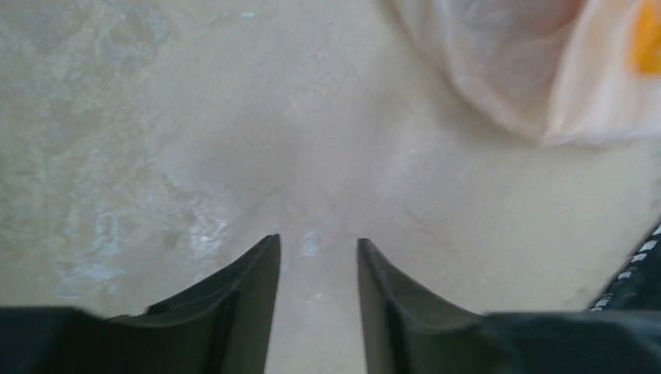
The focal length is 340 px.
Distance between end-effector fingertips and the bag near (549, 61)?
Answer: Right now, the bag near (549, 61) is 243 mm from the gripper tips.
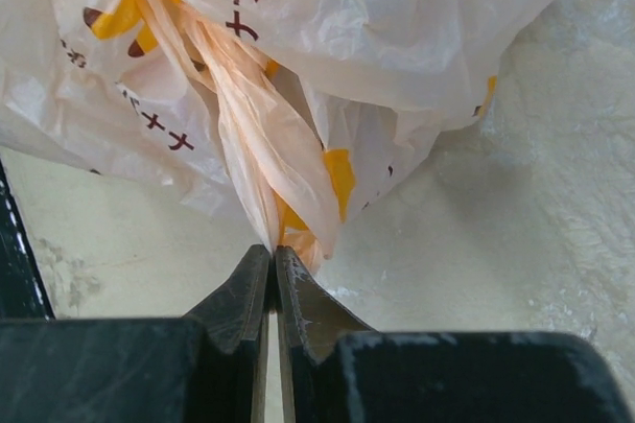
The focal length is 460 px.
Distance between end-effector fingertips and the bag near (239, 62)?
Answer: Right now, the bag near (239, 62) is 63 mm from the gripper tips.
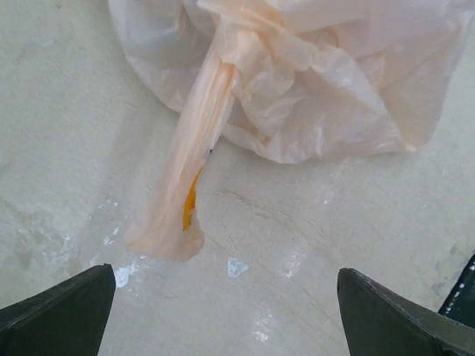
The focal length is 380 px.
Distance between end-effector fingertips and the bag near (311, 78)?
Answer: Right now, the bag near (311, 78) is 120 mm from the gripper tips.
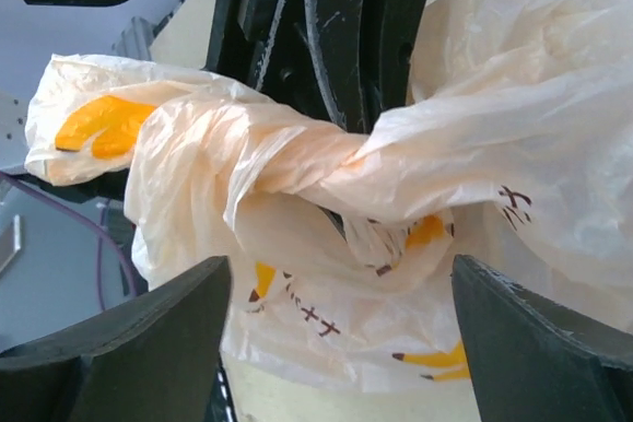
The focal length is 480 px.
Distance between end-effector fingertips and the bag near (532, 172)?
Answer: Right now, the bag near (532, 172) is 71 mm from the gripper tips.
